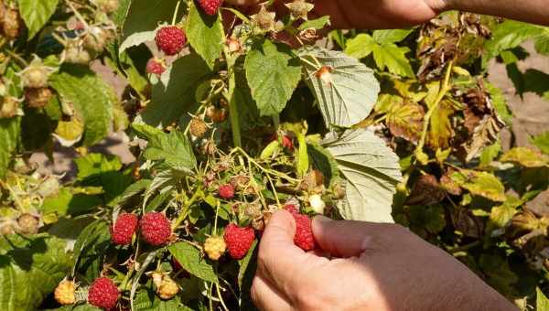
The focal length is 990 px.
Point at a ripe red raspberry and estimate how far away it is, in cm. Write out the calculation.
Pixel: (304, 232)
Edges: (300, 214), (306, 250)
Size in pixels = sqrt((306 - 300)^2 + (250 - 214)^2) = 36 px
Actual size: about 2.2 cm
Distance = focal length * actual size / size in pixels = 990 * 2.2 / 36 = 60.5 cm
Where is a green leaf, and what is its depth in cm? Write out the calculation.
Pixel: (365, 175)
Edges: (355, 130), (377, 221)
Size in pixels = sqrt((377 - 355)^2 + (221 - 130)^2) = 94 px
Actual size: about 6.7 cm
Distance = focal length * actual size / size in pixels = 990 * 6.7 / 94 = 70.6 cm
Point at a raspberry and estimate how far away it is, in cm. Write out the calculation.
Pixel: (238, 240)
Edges: (238, 226), (239, 258)
Size in pixels = sqrt((239 - 238)^2 + (258 - 226)^2) = 32 px
Actual size: about 1.9 cm
Distance = focal length * actual size / size in pixels = 990 * 1.9 / 32 = 58.8 cm
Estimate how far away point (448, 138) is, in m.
0.872
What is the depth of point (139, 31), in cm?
64.1
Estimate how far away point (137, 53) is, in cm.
80.6
